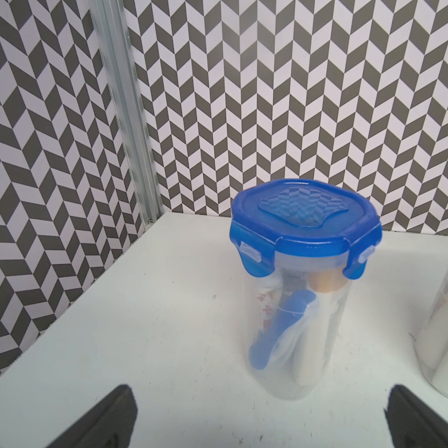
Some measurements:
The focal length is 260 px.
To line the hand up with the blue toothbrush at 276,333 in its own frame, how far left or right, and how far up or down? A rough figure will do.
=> 2 centimetres right / 4 centimetres down
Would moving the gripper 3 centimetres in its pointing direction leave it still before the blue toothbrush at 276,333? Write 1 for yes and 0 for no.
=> 1
